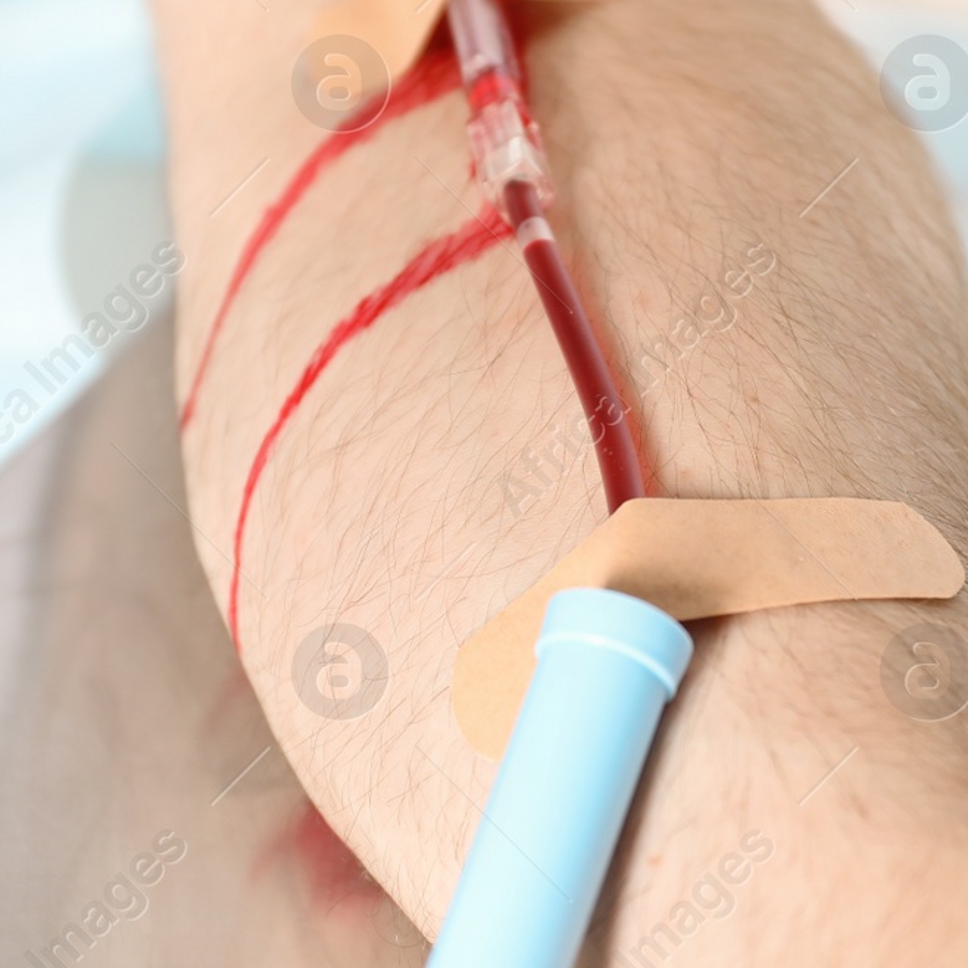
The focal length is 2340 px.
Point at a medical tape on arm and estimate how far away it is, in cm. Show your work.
Location: (709, 578)
Endpoints: (459, 649), (921, 517)
Size in pixels = sqrt((921 - 459)^2 + (649 - 517)^2) = 480 px
Physical size ≈ 5.2 cm
Depth = focal length * physical size / size in pixels = 2340 * 5.2 / 480 = 25.4 cm
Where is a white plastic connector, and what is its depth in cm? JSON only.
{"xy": [495, 99], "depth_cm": 29.7}
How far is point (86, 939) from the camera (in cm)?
28.0
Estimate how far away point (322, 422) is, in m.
0.30
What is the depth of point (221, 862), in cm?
28.9
